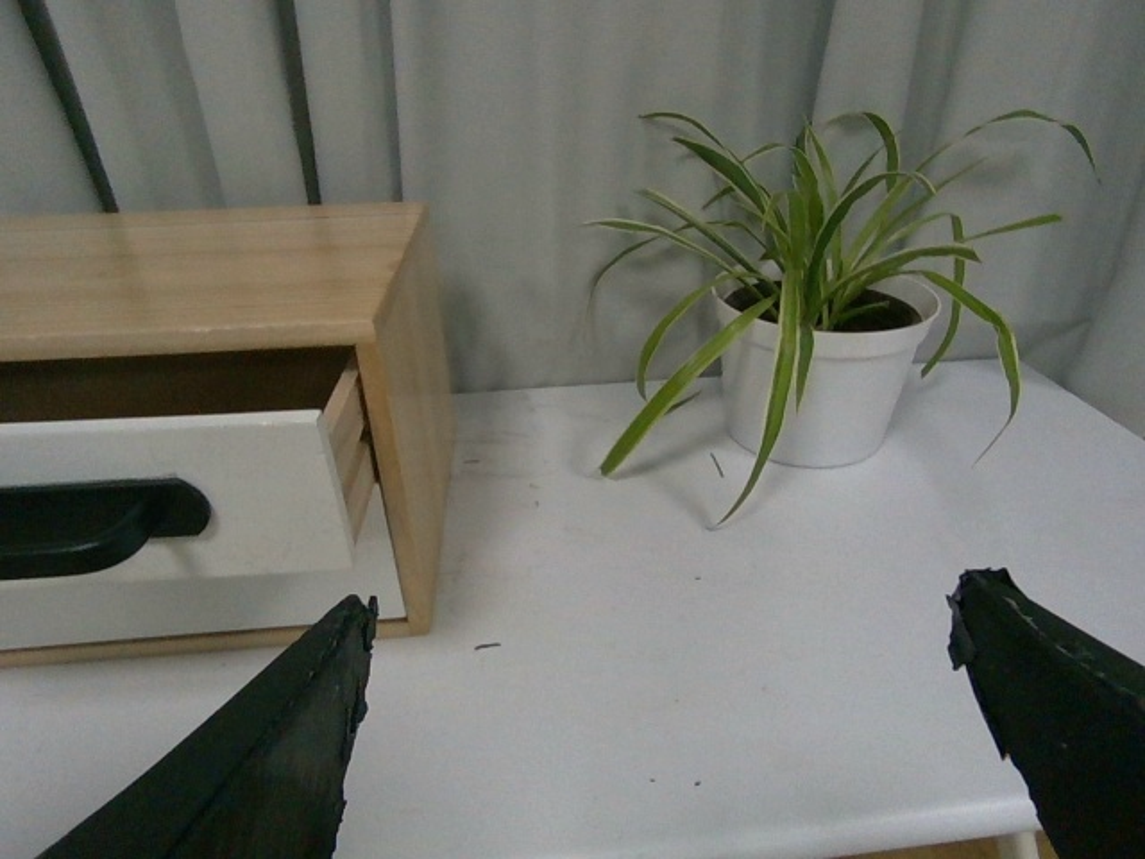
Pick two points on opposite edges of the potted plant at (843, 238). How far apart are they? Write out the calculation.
True span ≈ 29.9 cm
Edges: (842, 115), (846, 462)
Span in pixels = sqrt((846 - 842)^2 + (462 - 115)^2) = 347 px
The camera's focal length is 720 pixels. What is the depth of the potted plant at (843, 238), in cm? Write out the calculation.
Depth = focal length * true span / span in pixels = 720 * 29.9 / 347 = 62.0 cm
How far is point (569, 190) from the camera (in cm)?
64.0
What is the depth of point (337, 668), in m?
0.088
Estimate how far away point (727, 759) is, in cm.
37.5
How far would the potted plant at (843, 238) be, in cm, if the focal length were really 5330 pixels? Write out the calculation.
Depth = focal length * true span / span in pixels = 5330 * 29.9 / 347 = 459.3 cm
